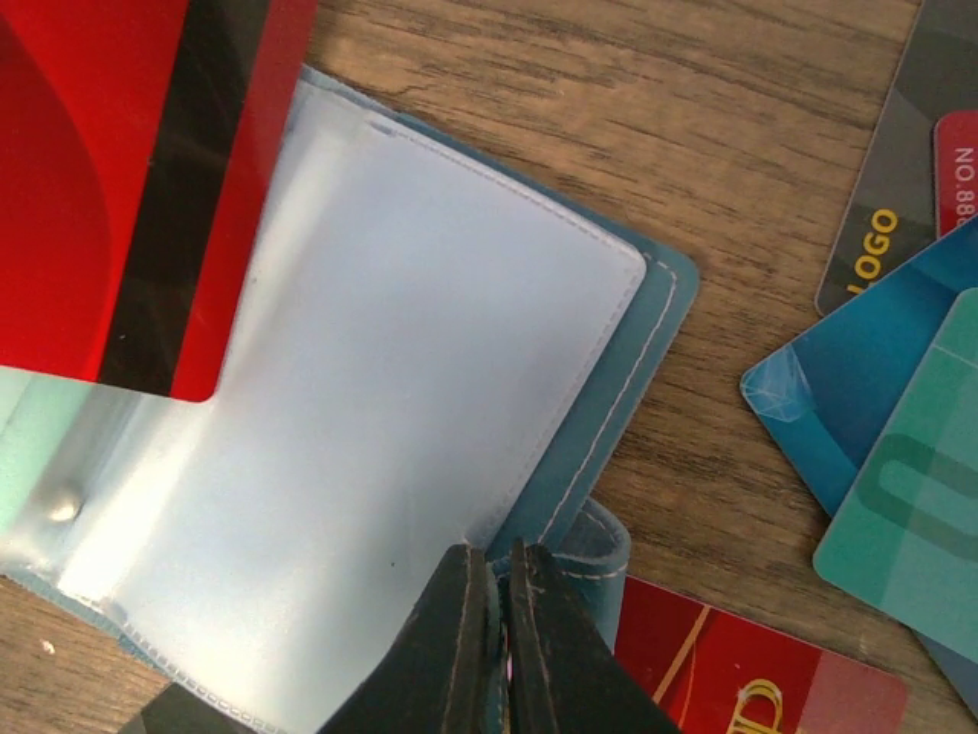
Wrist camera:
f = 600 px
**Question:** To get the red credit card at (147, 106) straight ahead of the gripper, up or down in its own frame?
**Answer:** up

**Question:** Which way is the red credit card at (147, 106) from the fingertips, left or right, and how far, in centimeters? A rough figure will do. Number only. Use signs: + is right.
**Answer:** -5

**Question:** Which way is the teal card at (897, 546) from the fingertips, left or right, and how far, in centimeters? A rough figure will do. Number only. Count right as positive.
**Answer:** 7

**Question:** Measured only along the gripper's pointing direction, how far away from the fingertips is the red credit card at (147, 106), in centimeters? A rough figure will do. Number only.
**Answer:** 2

